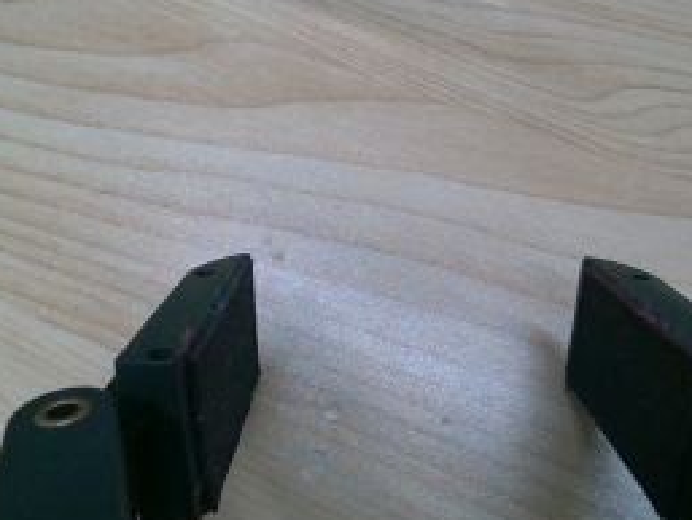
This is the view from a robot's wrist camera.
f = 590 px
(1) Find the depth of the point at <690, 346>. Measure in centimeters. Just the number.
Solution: 6.6
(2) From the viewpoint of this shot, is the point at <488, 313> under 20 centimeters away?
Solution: Yes.
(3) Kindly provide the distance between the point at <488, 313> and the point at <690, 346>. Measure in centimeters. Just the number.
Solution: 4.9
